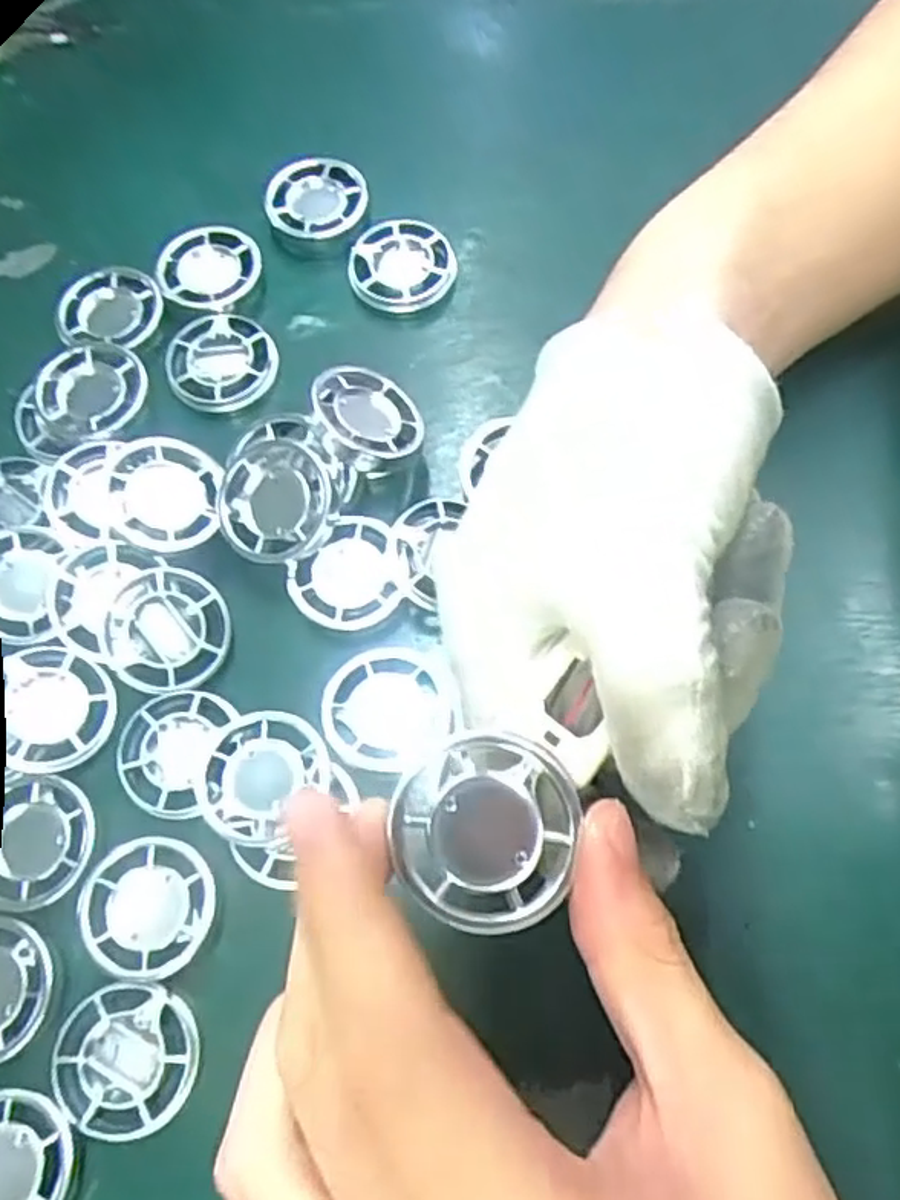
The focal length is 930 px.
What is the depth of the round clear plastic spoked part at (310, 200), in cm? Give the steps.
Edge pixels: (263, 200), (368, 200)
Real size ~ 4.1 cm
Size in pixels = 368 - 263 = 105 px
Depth = focal length * real size / size in pixels = 930 * 4.1 / 105 = 36.3 cm
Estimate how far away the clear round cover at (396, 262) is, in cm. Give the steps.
Edge pixels: (347, 268), (458, 268)
Real size ~ 4.2 cm
Size in pixels = 458 - 347 = 111 px
Depth = focal length * real size / size in pixels = 930 * 4.2 / 111 = 35.2 cm
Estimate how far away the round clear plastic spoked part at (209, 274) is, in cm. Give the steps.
Edge pixels: (154, 269), (262, 269)
Real size ~ 4.0 cm
Size in pixels = 262 - 154 = 108 px
Depth = focal length * real size / size in pixels = 930 * 4.0 / 108 = 34.4 cm
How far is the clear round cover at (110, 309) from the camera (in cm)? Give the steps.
Edge pixels: (56, 309), (164, 309)
Real size ~ 4.0 cm
Size in pixels = 164 - 56 = 108 px
Depth = focal length * real size / size in pixels = 930 * 4.0 / 108 = 34.4 cm
